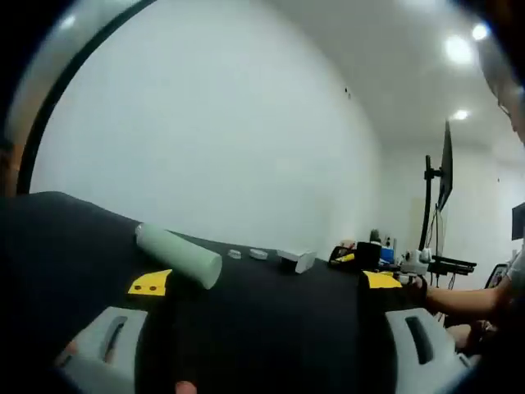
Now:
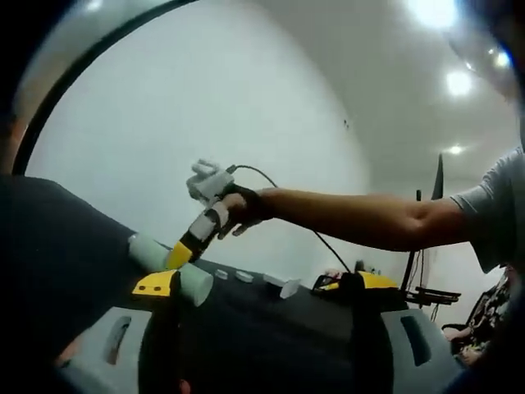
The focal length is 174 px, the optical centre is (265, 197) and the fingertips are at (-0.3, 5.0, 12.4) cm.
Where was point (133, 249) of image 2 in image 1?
[140, 239]
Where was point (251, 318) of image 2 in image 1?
[261, 303]
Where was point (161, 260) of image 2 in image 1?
[169, 247]
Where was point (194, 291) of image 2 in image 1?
[201, 275]
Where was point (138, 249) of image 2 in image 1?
[145, 239]
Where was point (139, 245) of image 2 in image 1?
[146, 236]
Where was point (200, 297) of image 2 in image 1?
[210, 280]
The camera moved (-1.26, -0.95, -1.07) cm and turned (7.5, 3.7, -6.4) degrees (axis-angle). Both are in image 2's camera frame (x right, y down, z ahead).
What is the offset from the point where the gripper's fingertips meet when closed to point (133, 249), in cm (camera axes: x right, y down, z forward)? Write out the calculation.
Match in image 1: (140, 239)
Lens distortion: too large to triangulate
Depth ≈ 21.9 cm
Right of the camera ≈ -22.3 cm
Down from the camera ≈ 8.7 cm
From the fingertips = (right, down, depth) - fingertips = (-22.3, 8.7, 21.9) - (-0.3, 5.0, 12.4) = (-22.0, 3.7, 9.5) cm
If I closed now, would that point be between the fingertips? no
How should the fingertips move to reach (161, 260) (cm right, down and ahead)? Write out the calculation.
Match in image 1: (169, 247)
Lens distortion: too large to triangulate
Depth ≈ 21.8 cm
Right of the camera ≈ -16.1 cm
Down from the camera ≈ 9.7 cm
From the fingertips = (right, down, depth) - fingertips = (-16.1, 9.7, 21.8) - (-0.3, 5.0, 12.4) = (-15.8, 4.7, 9.4) cm
If I closed now, would that point be between the fingertips? no
